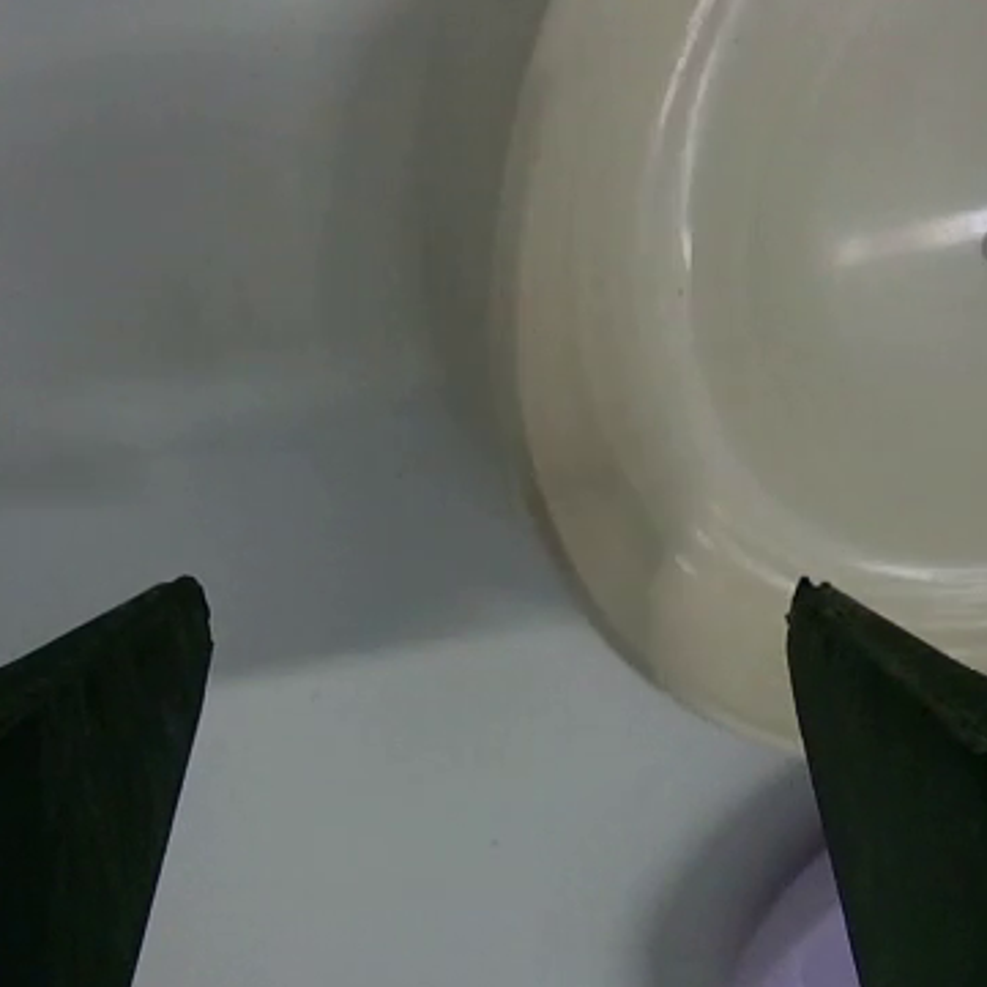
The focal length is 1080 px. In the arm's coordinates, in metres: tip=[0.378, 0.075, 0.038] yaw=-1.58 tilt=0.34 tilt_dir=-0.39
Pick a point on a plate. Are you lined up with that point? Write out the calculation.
Plate: at (955, 214)
Spot straight below the gripper: (478, 500)
Gap right in the picture ≈ 0.070 m
Gap up in the picture ≈ 0.045 m
Picture right, in the arm's axes = (cos(yaw), sin(yaw)) = (cos(-1.58), sin(-1.58)) = (-0.009, -1.000)
Picture up, in the arm's axes = (-sin(yaw), cos(yaw)) = (1.000, -0.009)
Move = gap right · picture right + gap up · picture up = 0.070 · (-0.009, -1.000) + 0.045 · (1.000, -0.009) = (0.044, -0.070) m
New position = tip + move = (0.378, 0.075) + (0.044, -0.070) = (0.422, 0.005) m
Length of the move = √(0.044² + (-0.070)²) = 0.083 m
Lined up (within 0.02 m)? 0.083 ≥ 0.02, so no
